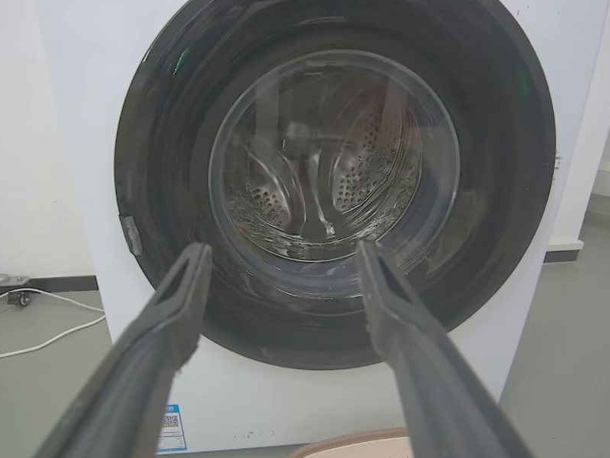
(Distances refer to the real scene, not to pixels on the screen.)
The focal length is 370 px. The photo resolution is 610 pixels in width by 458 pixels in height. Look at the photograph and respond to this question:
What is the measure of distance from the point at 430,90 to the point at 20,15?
3.058 feet

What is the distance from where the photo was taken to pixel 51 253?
1053 millimetres

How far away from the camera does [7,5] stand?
788 millimetres

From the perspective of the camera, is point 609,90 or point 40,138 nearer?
point 40,138

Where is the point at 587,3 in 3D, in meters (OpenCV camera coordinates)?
(0.309, -0.247, 0.405)

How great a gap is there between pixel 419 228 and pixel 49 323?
3.254ft

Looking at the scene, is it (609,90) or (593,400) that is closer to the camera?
(593,400)

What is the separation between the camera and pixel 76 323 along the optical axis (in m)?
0.980

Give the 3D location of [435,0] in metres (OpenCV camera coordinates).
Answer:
(0.123, -0.216, 0.353)

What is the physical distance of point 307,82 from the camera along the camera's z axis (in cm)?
42.0

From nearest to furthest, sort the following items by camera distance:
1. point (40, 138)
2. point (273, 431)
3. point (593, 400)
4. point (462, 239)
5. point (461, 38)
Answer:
point (461, 38), point (462, 239), point (273, 431), point (593, 400), point (40, 138)

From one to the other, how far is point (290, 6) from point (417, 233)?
32.5 centimetres

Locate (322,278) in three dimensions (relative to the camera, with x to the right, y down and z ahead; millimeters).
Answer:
(24, 72, 545)

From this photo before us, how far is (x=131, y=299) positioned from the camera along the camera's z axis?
0.484 metres

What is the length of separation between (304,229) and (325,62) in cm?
21.9

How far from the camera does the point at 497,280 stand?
1.593ft

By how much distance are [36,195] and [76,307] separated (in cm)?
33.1

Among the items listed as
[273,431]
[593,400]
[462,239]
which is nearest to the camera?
[462,239]

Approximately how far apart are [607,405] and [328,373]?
61.0 cm

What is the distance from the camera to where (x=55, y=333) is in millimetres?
938

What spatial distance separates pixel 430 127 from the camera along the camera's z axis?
456mm

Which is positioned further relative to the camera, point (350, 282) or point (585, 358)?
point (585, 358)

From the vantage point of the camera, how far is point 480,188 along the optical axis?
45.2 centimetres
